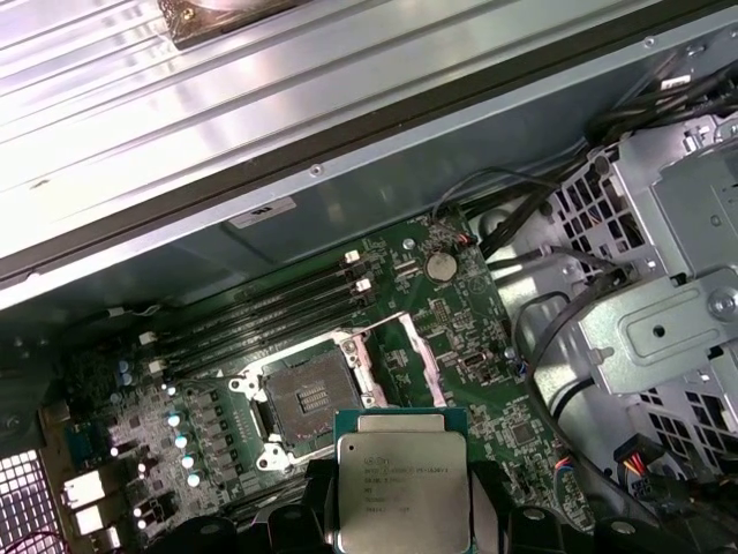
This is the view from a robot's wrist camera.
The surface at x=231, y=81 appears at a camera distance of fourteen inches.
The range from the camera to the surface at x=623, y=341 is nine inches.
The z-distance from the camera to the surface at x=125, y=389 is twelve inches.
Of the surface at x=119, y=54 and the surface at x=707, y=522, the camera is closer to the surface at x=707, y=522.
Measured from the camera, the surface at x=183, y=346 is twelve inches away.
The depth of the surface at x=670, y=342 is nine inches.
